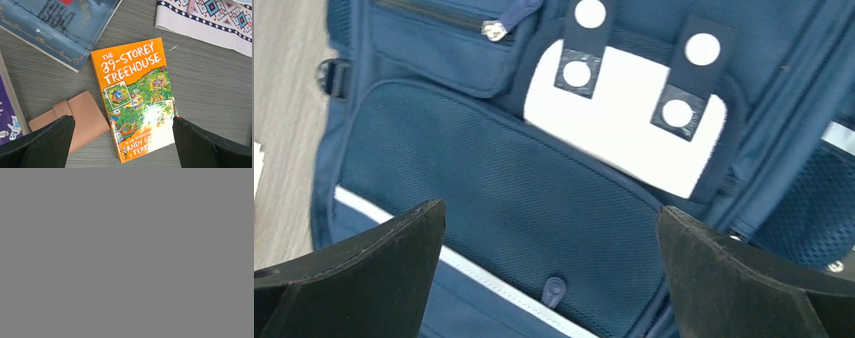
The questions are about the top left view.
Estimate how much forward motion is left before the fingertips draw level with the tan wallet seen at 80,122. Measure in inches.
Estimated 2.5 inches.
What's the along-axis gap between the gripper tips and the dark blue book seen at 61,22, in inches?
Roughly 6.9 inches.
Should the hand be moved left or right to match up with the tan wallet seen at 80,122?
Left, judging by the image.
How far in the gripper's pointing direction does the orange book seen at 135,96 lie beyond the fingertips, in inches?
The orange book seen at 135,96 is 4.4 inches ahead.
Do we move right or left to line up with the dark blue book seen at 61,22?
Left.
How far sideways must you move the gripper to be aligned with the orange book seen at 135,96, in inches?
I'd say 0.8 inches right.
